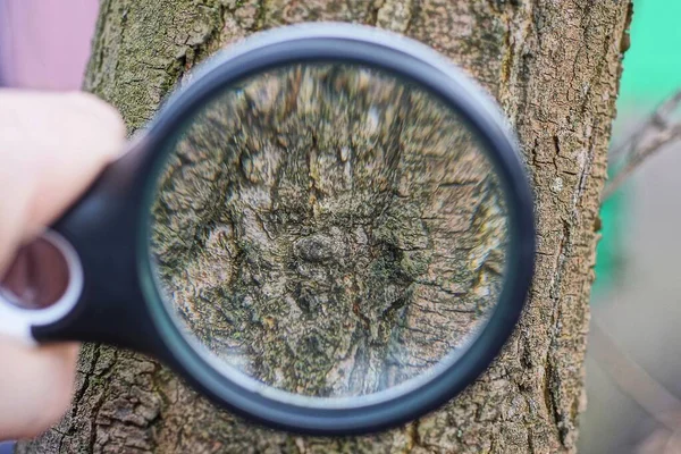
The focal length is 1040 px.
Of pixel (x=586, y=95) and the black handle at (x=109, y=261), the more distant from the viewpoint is pixel (x=586, y=95).
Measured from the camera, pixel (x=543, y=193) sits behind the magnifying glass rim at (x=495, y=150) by 1.5 in.
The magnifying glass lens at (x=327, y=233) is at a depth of 8.9 in.
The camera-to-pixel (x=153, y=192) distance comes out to 8.3 in.
